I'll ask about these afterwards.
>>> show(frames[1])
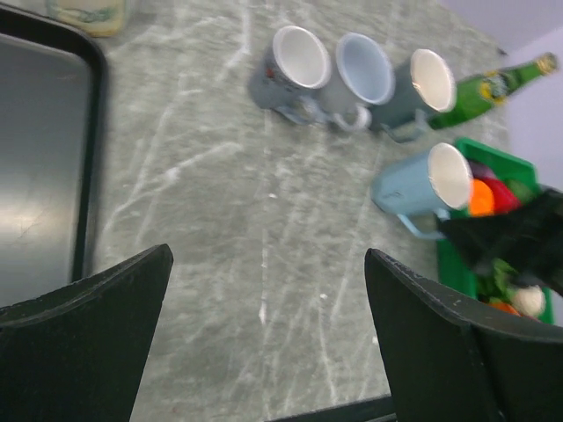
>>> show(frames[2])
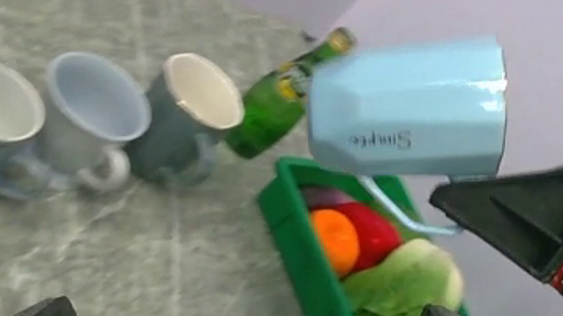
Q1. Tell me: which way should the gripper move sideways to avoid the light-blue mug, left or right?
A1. left

